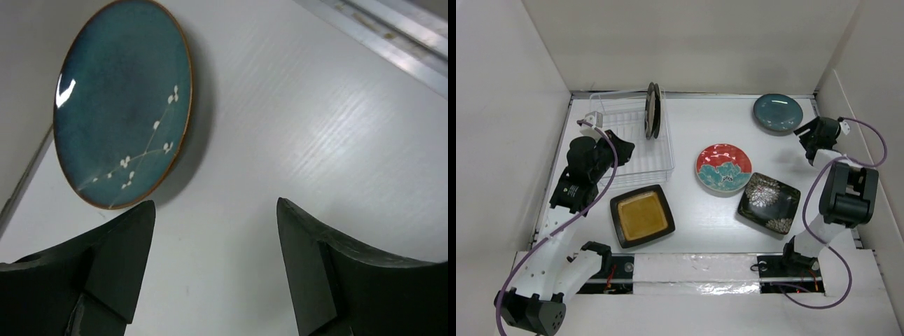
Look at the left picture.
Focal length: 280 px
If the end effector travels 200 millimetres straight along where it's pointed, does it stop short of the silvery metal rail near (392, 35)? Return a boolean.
false

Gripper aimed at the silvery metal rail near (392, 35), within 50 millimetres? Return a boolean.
false

